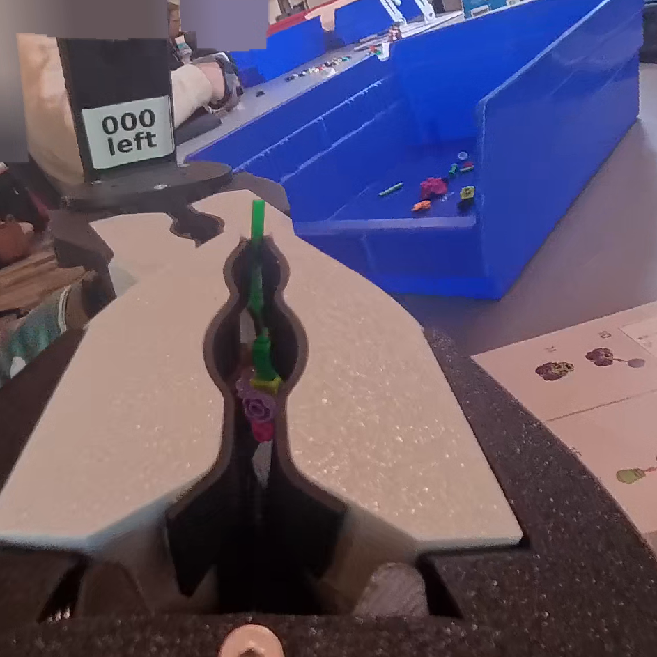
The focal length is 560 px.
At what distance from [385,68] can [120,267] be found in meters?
0.433

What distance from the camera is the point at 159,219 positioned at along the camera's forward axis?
0.191m

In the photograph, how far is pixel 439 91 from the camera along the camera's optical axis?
0.519 m

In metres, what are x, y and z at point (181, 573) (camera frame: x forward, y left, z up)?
(0.075, 0.020, -0.031)

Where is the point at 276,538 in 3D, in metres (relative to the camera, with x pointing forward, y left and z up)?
(0.186, 0.018, -0.066)

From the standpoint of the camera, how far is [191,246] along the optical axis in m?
0.169

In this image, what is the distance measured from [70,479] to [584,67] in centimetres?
35.5

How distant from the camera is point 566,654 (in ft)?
0.201

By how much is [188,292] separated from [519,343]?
194mm

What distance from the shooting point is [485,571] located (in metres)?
0.067

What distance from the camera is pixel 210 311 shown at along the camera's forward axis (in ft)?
0.322

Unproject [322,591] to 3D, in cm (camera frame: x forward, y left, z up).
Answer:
(18.4, 0.4, -8.0)

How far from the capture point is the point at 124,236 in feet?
0.588

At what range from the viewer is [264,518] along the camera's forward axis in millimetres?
196

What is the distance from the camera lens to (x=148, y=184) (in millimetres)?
220
